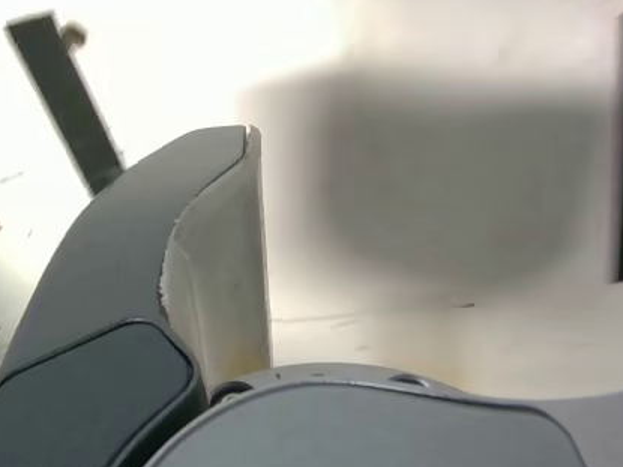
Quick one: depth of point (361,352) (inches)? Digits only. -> 10.7
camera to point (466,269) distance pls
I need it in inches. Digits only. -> 9.4
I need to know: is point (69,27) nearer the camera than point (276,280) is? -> yes
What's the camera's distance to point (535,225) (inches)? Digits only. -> 8.8
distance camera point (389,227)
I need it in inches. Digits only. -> 9.0
